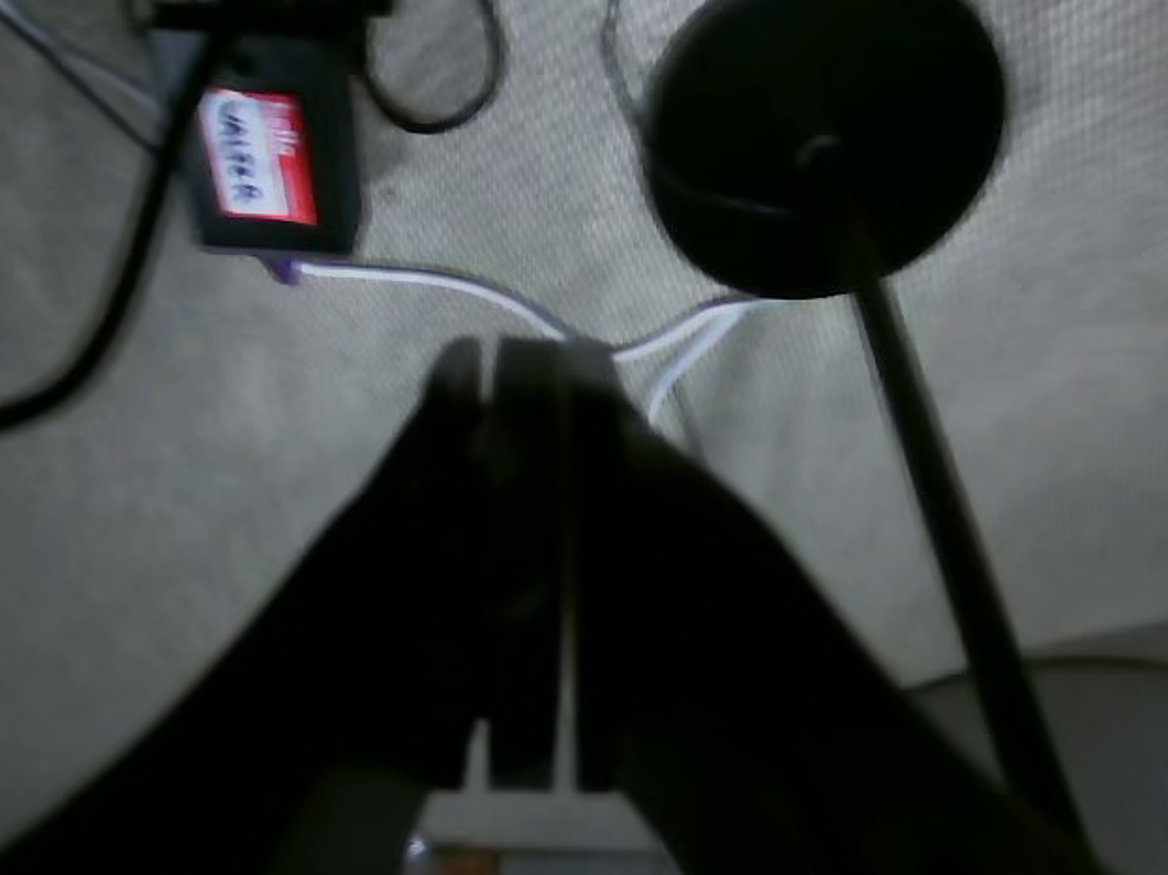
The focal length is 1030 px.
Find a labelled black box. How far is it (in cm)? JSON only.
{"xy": [270, 162], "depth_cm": 56.6}
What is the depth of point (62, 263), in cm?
70.1
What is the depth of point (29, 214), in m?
0.672
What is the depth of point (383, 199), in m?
0.666
